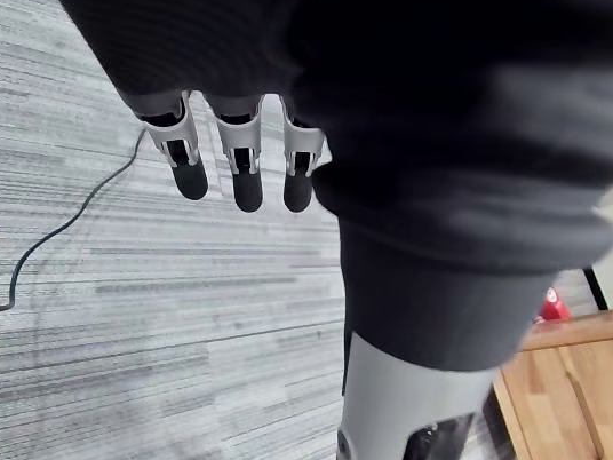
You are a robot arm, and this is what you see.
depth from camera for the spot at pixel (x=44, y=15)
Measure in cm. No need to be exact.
~73 centimeters.
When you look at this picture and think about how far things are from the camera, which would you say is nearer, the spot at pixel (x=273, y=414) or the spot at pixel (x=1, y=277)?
The spot at pixel (x=1, y=277).
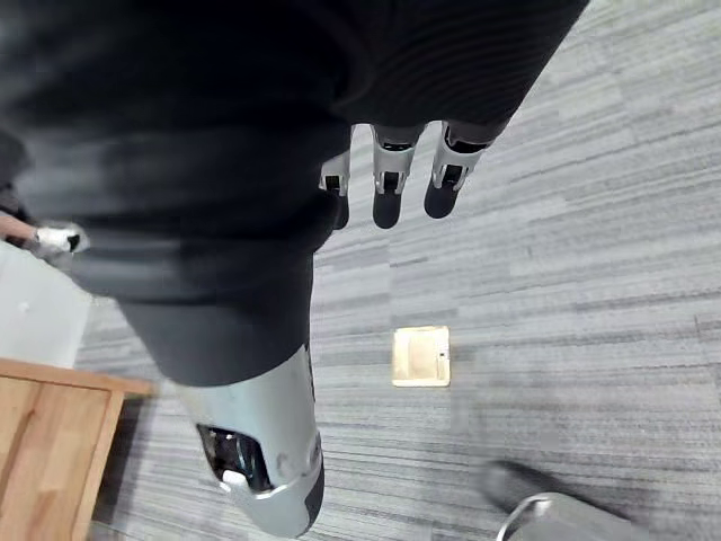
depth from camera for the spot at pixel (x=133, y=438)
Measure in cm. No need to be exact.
~106 centimeters.
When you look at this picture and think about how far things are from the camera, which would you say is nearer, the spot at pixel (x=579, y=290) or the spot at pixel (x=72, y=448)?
The spot at pixel (x=579, y=290).
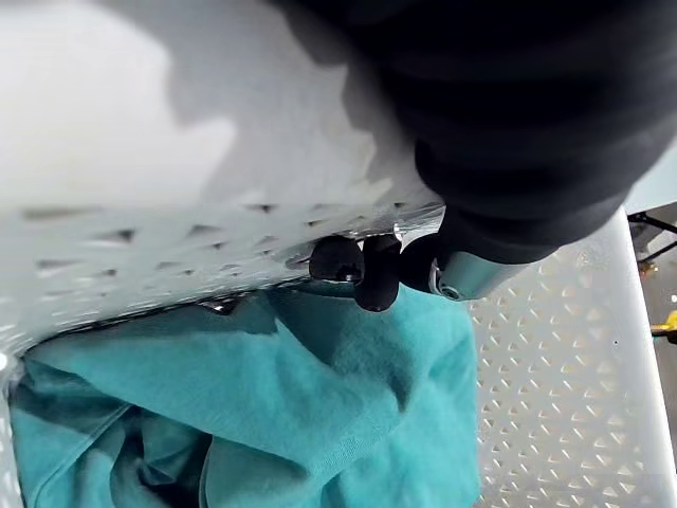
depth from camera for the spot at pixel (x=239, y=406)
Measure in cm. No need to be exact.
~11 centimeters.
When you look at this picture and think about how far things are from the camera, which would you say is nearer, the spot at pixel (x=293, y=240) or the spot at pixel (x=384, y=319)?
The spot at pixel (x=293, y=240).
